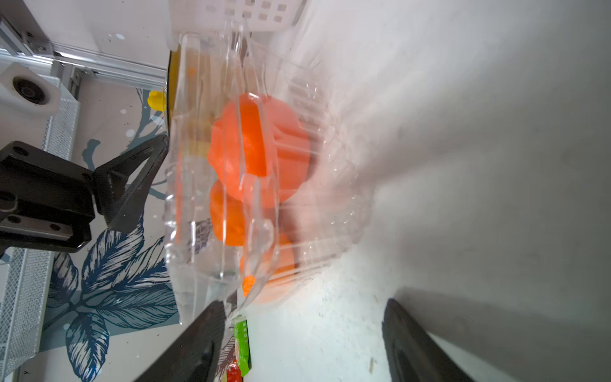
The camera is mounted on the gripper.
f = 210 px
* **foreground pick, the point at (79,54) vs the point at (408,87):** point at (408,87)
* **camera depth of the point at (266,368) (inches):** 10.3
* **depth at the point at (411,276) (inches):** 3.5
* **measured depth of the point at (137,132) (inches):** 20.4
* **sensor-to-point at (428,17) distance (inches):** 3.2
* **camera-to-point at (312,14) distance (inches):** 6.9
